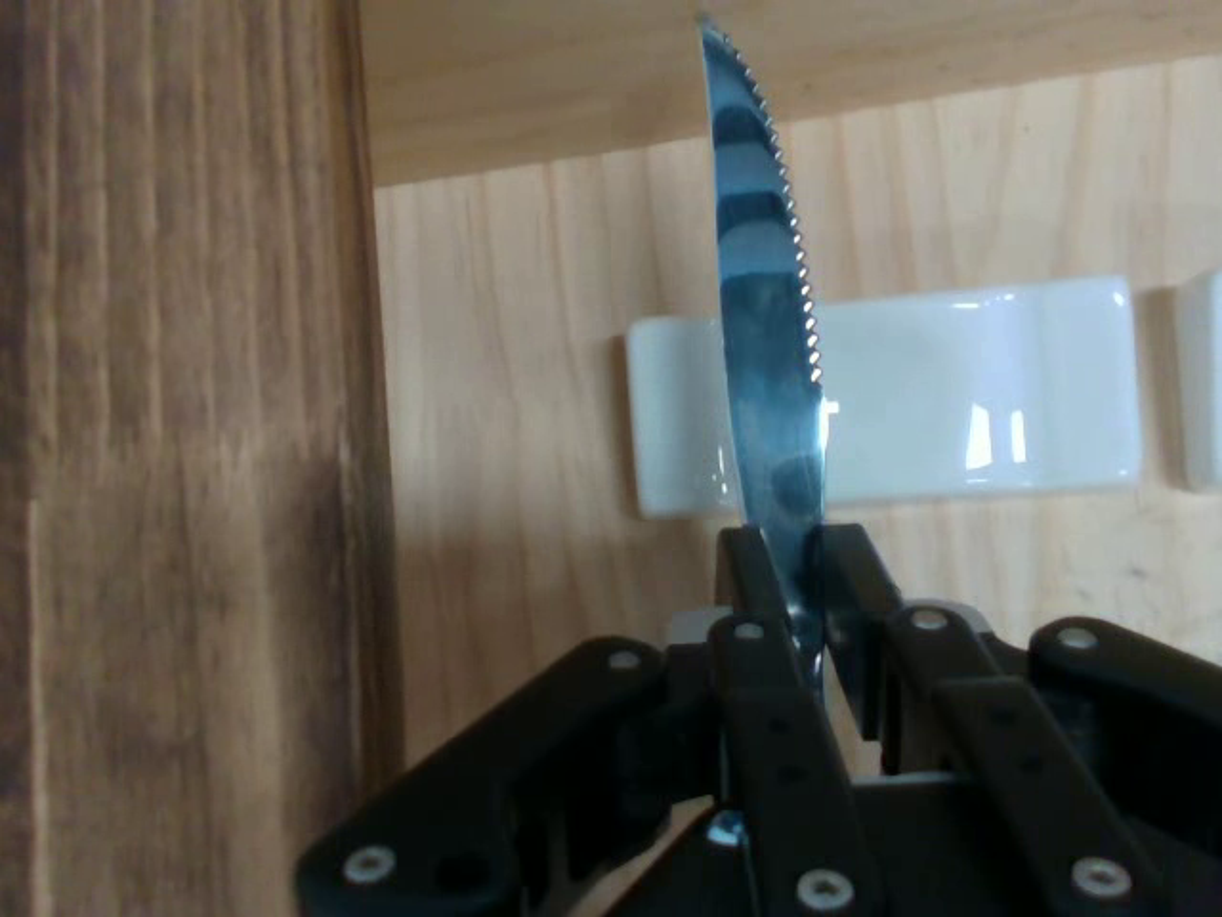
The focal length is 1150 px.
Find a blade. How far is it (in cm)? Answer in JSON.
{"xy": [770, 333], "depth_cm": 19.5}
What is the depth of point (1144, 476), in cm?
24.8
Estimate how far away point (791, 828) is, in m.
0.100
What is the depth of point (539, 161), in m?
0.281
